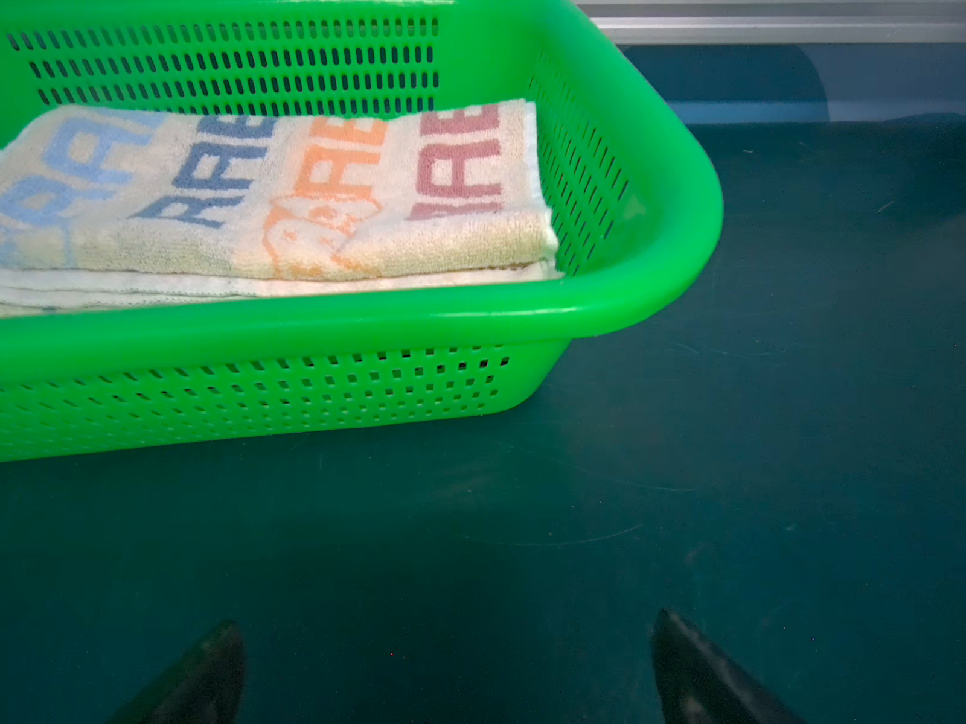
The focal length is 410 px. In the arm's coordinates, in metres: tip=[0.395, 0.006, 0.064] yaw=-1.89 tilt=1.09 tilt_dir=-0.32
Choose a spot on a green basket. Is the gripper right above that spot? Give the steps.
Green basket: at (453, 333)
Going straight down, the gripper lands at: (441, 637)
Error right in the image ≈ 0.002 m
Error up in the image ≈ 0.057 m
Image right, in the arm's axes = (cos(yaw), sin(yaw)) = (cos(-1.89), sin(-1.89)) = (-0.314, -0.949)
Image up, in the arm's axes = (-sin(yaw), cos(yaw)) = (0.949, -0.314)
Move = error right × image right + error up × image up = 0.002 × (-0.314, -0.949) + 0.057 × (0.949, -0.314) = (0.053, -0.020) m
New position = tip + move = (0.395, 0.006) + (0.053, -0.020) = (0.448, -0.014) m
Distance to move = √(0.053² + (-0.020)²) = 0.057 m
Lined up (within 0.02 m)? 0.057 ≥ 0.02, so no
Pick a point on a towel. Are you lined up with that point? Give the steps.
Towel: at (304, 200)
Going straight down, the gripper lands at: (441, 637)
Error right in the image ≈ -0.068 m
Error up in the image ≈ 0.170 m
Image right, in the arm's axes = (cos(yaw), sin(yaw)) = (cos(-1.89), sin(-1.89)) = (-0.314, -0.949)
Image up, in the arm's axes = (-sin(yaw), cos(yaw)) = (0.949, -0.314)
Move = error right × image right + error up × image up = -0.068 × (-0.314, -0.949) + 0.170 × (0.949, -0.314) = (0.183, 0.011) m
New position = tip + move = (0.395, 0.006) + (0.183, 0.011) = (0.578, 0.017) m
Distance to move = √(0.183² + 0.011²) = 0.183 m
Lined up (within 0.02 m)? 0.183 ≥ 0.02, so no
